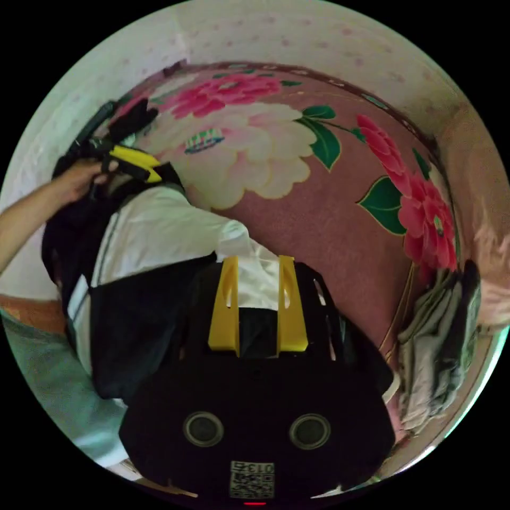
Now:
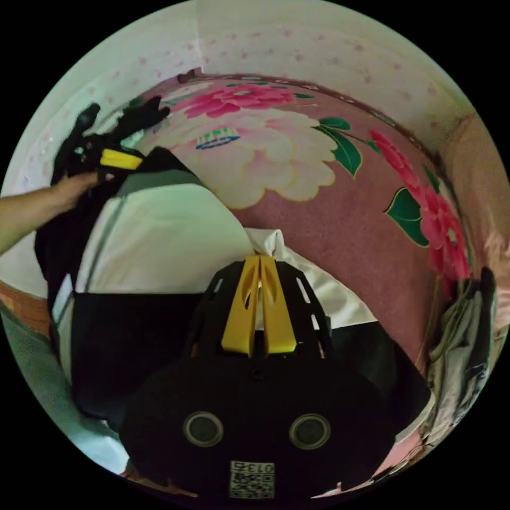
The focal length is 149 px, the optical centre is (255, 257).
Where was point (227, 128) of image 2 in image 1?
[212, 129]
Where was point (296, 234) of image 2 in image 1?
[269, 229]
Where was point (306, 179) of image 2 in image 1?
[282, 177]
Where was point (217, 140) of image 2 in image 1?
[203, 143]
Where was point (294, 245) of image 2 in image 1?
[266, 239]
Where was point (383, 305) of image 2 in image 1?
[345, 289]
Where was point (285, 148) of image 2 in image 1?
[264, 147]
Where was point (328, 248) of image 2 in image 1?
[296, 239]
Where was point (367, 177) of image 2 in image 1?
[344, 169]
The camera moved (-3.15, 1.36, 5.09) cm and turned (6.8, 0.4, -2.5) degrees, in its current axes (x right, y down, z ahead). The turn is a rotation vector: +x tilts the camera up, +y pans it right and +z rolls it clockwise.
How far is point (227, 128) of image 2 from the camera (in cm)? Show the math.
Same point in image 1: (212, 129)
Lens distortion: too large to triangulate
Depth ≈ 28.2 cm
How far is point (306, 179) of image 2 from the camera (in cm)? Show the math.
Same point in image 1: (282, 177)
Lens distortion: too large to triangulate
Depth ≈ 22.1 cm
